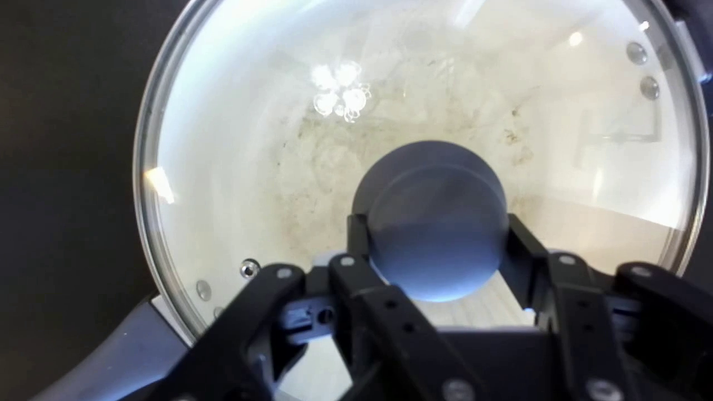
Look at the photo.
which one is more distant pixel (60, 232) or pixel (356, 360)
Probably pixel (60, 232).
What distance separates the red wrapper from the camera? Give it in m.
I can't tell, because I don't see any red wrapper.
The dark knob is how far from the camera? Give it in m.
That's 0.153 metres.
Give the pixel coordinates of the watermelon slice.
The camera can't see the watermelon slice from here.
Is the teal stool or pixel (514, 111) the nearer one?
I can't tell, because I don't see any teal stool.
